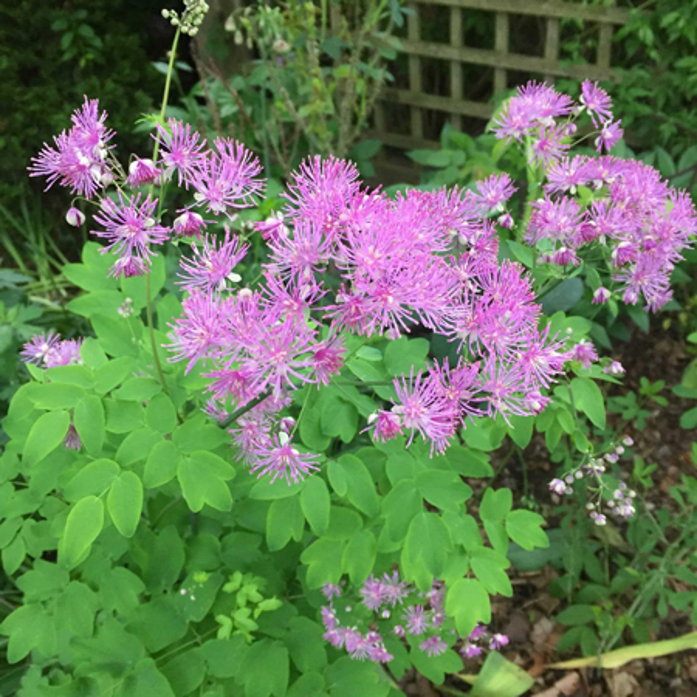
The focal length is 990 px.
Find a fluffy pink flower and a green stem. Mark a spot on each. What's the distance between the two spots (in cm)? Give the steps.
Fluffy pink flower: at (129, 231), depth ≈ 40.7 cm
Green stem: at (152, 186), depth ≈ 42.5 cm
Gap across the image ≈ 2.2 cm
Depth gap = 42.5 - 40.7 = 1.8 cm
Total distance = √(gap across the image² + depth gap²) = √(2.2² + 1.8²) = 2.8 cm
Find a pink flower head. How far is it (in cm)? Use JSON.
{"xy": [78, 154], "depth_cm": 40.7}
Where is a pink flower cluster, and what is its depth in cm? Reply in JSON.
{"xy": [369, 301], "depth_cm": 38.6}
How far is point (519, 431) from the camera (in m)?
0.471
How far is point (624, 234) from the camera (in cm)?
47.1
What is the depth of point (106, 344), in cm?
48.8
